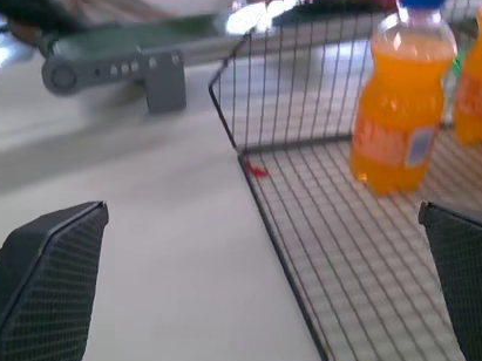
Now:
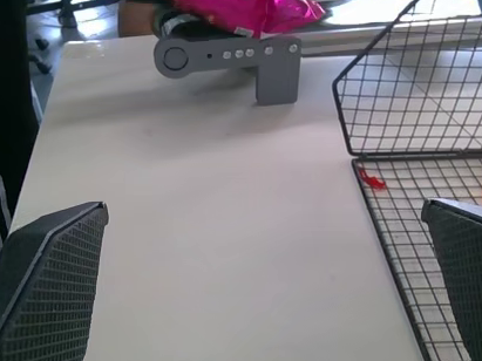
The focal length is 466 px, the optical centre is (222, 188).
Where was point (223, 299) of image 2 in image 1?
[125, 294]
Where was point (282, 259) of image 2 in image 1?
[177, 251]
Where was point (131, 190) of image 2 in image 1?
[32, 208]
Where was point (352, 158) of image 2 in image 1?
[238, 154]
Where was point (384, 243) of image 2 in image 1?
[267, 224]
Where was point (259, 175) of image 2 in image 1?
[154, 179]
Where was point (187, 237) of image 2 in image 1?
hidden
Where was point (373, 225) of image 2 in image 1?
[258, 210]
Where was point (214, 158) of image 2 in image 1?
[110, 169]
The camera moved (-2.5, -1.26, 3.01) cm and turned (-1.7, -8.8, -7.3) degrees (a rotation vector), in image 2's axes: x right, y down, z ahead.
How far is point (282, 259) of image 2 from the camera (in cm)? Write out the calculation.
Match in image 1: (177, 251)
Lens distortion: small
Without the rotation = (177, 251) rotated by (1.7, 8.8, 7.3) degrees = (242, 235)
Disparity in x = 242 - 282 = -40 px
Pixels from centre = 242 - 222 = 20 px
Depth = (focal length · move right - pixels from centre · move ahead) / disparity = (466 · (-2.5) - 20 · 3.01) / (-40) = (-1165 - 60.2) / (-40) = -1225.2 / (-40) = 30.6 cm
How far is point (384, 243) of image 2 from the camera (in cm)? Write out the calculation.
Match in image 1: (267, 224)
Lens distortion: small
Without the rotation = (267, 224) rotated by (1.7, 8.8, 7.3) degrees = (336, 221)
Disparity in x = 336 - 384 = -48 px
Pixels from centre = 336 - 222 = 114 px
Depth = (focal length · move right - pixels from centre · move ahead) / disparity = (466 · (-2.5) - 114 · 3.01) / (-48) = (-1165 - 343.14) / (-48) = -1508.14 / (-48) = 31.4 cm
